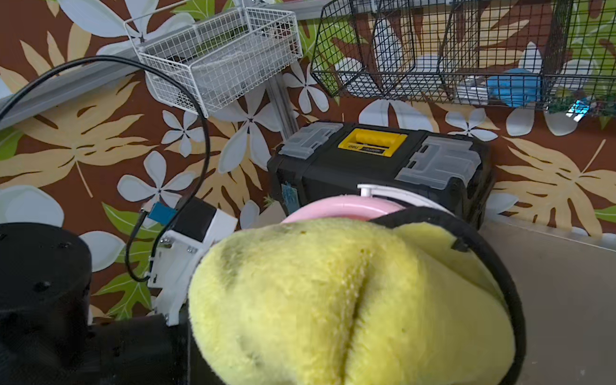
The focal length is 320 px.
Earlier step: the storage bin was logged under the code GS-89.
I'm trying to figure out if the black-and-yellow toolbox at [378, 158] or the yellow cloth at [329, 310] is closer to the camera. Which? Format: JSON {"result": "yellow cloth"}
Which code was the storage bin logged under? The storage bin was logged under the code GS-89.
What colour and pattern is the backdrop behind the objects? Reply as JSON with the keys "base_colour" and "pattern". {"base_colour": "brown", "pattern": "flowers and leaves"}
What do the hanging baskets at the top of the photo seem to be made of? Metal wire
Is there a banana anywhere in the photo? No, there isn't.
